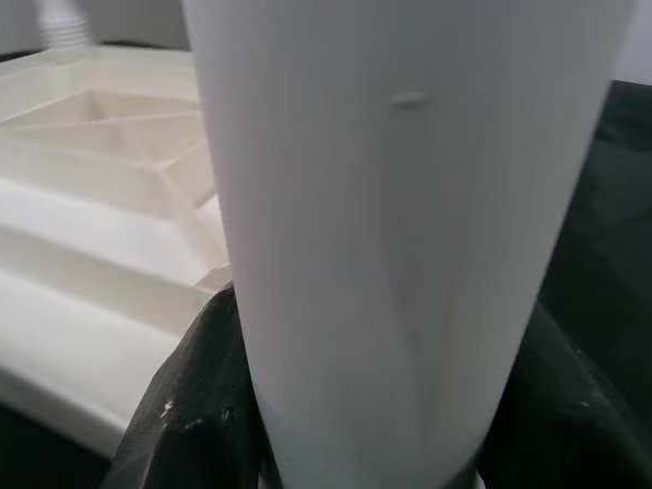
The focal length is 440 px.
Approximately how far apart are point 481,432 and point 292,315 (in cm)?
3.2

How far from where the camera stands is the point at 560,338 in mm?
63

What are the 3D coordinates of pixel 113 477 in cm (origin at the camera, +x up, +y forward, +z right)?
(-2.9, 5.4, -2.6)

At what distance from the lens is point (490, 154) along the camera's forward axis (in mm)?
45

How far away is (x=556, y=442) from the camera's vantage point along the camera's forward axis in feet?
0.18

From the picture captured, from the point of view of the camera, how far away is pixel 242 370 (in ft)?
0.20

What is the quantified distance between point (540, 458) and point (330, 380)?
0.096 feet

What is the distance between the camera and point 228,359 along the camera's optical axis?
0.06 metres

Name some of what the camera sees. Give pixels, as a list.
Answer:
- leg [395, 200]

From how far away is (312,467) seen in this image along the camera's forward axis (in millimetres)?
61

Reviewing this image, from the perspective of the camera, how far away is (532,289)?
2.14 inches

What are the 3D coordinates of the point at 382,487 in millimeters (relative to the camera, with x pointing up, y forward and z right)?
(-33, 60, 8)

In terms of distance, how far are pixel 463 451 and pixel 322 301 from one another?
0.03m

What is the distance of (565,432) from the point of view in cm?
5.5

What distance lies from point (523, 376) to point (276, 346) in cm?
3.3
